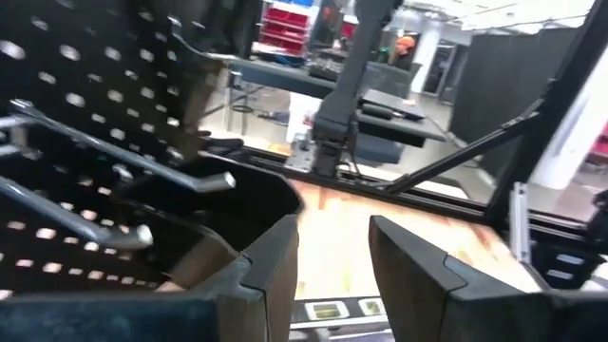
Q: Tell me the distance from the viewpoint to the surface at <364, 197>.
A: 24.8 in
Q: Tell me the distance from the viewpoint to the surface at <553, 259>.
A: 25.3 in
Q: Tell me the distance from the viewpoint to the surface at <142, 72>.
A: 9.4 in
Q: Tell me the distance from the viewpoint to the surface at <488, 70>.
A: 163.3 in
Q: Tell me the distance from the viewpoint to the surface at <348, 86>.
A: 22.1 in
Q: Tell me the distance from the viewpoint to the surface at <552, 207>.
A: 127.7 in
